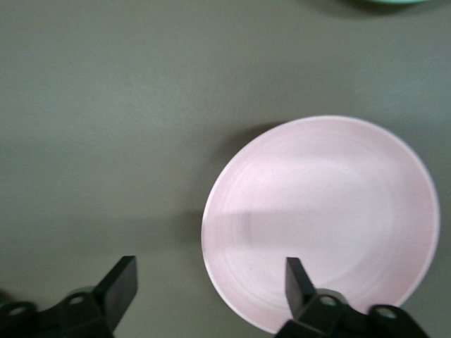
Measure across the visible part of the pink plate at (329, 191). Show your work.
True size ≈ 19.9 cm
Edge pixels: (202, 244), (435, 193)
Apparent size = √((435 − 202)² + (244 − 193)²) = 239 px
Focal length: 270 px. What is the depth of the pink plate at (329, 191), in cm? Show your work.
Depth = focal length × true size ÷ apparent size = 270 × 19.9 ÷ 239 = 22.5 cm
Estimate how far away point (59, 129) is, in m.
0.242
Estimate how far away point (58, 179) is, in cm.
25.1
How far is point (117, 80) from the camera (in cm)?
23.4
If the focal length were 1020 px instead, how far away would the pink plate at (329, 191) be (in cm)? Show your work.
Depth = focal length × true size ÷ apparent size = 1020 × 19.9 ÷ 239 = 84.9 cm
